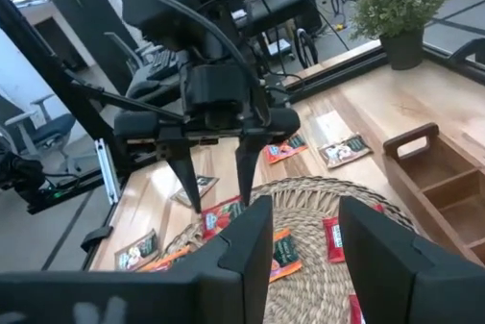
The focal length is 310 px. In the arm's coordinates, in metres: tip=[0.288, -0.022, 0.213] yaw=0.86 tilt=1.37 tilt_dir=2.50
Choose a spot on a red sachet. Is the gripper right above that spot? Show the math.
Red sachet: at (329, 222)
Where the gripper would land: below the image
Error right in the image ≈ -0.015 m
Error up in the image ≈ 0.201 m
Image right, in the arm's axes = (cos(yaw), sin(yaw)) = (cos(0.86), sin(0.86)) = (0.652, 0.758)
Image up, in the arm's axes = (-sin(yaw), cos(yaw)) = (-0.758, 0.652)
Move = error right · image right + error up · image up = -0.015 · (0.652, 0.758) + 0.201 · (-0.758, 0.652) = (-0.162, 0.120) m
Target = tip + move = (0.288, -0.022) + (-0.162, 0.120) = (0.126, 0.098) m
Length of the move = √((-0.162)² + 0.120²) = 0.202 m
Lined up (within 0.02 m)? 0.202 ≥ 0.02, so no
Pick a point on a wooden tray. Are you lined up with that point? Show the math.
Wooden tray: at (474, 216)
Where the gripper would land: below the image
Error right in the image ≈ 0.136 m
Error up in the image ≈ 0.154 m
Image right, in the arm's axes = (cos(yaw), sin(yaw)) = (cos(0.86), sin(0.86)) = (0.652, 0.758)
Image up, in the arm's axes = (-sin(yaw), cos(yaw)) = (-0.758, 0.652)
Move = error right · image right + error up · image up = 0.136 · (0.652, 0.758) + 0.154 · (-0.758, 0.652) = (-0.028, 0.203) m
Target = tip + move = (0.288, -0.022) + (-0.028, 0.203) = (0.260, 0.181) m
Length of the move = √((-0.028)² + 0.203²) = 0.205 m
Lined up (within 0.02 m)? 0.205 ≥ 0.02, so no
